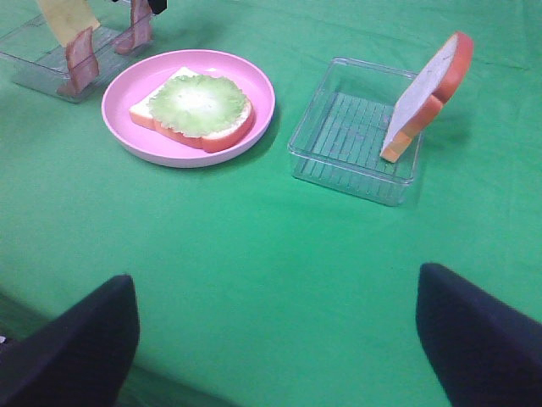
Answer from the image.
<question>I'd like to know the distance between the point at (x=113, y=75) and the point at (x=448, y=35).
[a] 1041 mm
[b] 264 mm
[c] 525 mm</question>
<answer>c</answer>
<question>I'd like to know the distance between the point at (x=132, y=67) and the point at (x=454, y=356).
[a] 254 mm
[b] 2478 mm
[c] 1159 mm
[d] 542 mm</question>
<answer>d</answer>
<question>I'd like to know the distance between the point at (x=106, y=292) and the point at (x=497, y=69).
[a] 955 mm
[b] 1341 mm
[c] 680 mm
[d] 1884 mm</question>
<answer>c</answer>
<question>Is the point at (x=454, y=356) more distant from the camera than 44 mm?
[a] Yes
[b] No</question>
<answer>a</answer>
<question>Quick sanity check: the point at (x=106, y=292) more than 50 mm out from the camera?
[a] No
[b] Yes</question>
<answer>b</answer>
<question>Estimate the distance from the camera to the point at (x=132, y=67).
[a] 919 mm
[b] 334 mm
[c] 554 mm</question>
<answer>c</answer>
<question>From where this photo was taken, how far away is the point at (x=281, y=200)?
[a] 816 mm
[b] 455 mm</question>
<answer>b</answer>
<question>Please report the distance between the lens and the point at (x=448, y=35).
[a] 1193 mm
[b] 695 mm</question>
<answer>b</answer>
